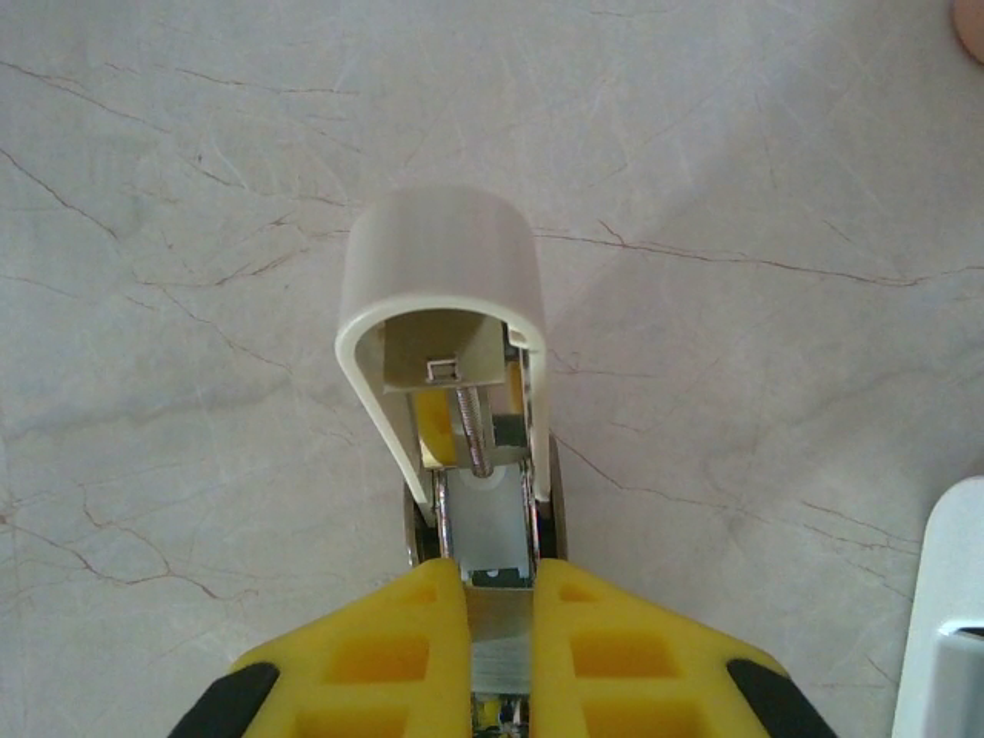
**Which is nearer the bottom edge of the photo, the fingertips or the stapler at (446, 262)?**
the fingertips

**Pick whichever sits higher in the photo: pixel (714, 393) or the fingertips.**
pixel (714, 393)

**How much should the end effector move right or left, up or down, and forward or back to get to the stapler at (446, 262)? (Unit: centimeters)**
left by 0.5cm, up by 5.6cm, back by 1.0cm

